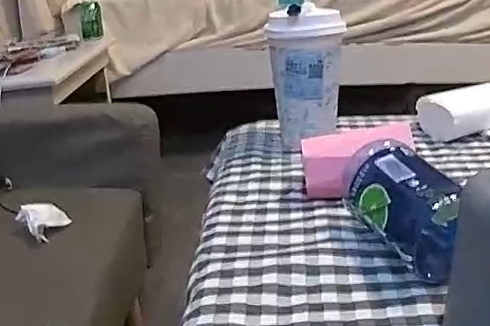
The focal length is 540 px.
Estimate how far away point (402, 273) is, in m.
0.380
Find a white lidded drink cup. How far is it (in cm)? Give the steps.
Position in the image: (304, 74)
Endpoints: (271, 71), (338, 77)
Apparent size = sqrt((338 - 271)^2 + (77 - 71)^2) = 67 px
True size ≈ 7.2 cm
Depth = focal length * true size / apparent size = 540 * 7.2 / 67 = 58.0 cm
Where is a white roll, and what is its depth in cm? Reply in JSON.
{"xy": [474, 107], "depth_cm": 60.2}
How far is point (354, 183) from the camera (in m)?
0.413
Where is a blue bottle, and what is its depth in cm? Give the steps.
Position in the image: (407, 210)
Endpoints: (386, 238), (446, 176)
Apparent size = sqrt((446 - 386)^2 + (238 - 176)^2) = 86 px
True size ≈ 6.1 cm
Depth = focal length * true size / apparent size = 540 * 6.1 / 86 = 38.3 cm
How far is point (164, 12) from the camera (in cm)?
164.4
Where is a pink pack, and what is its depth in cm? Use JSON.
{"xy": [338, 157], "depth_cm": 46.0}
